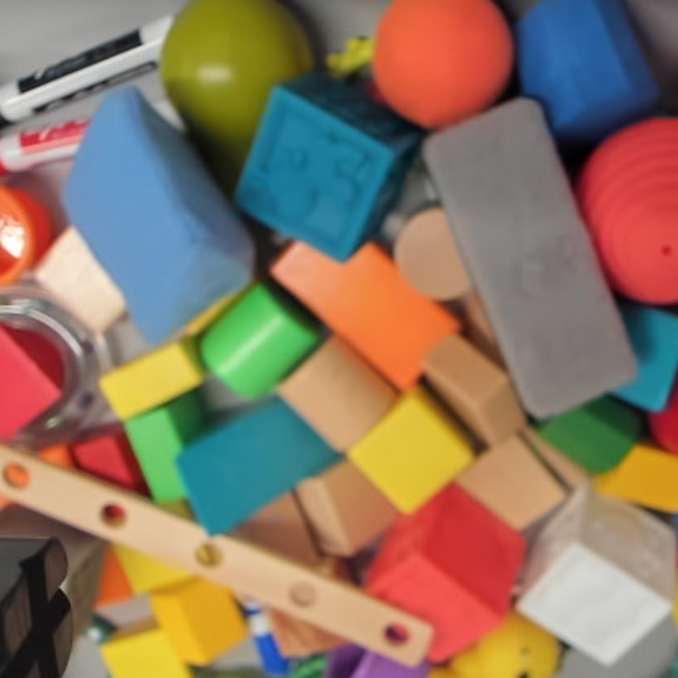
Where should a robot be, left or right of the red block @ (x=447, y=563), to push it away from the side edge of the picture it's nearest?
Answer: right
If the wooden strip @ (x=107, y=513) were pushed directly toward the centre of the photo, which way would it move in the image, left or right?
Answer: right
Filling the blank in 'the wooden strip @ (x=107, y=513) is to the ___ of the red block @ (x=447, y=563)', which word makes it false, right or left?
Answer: right
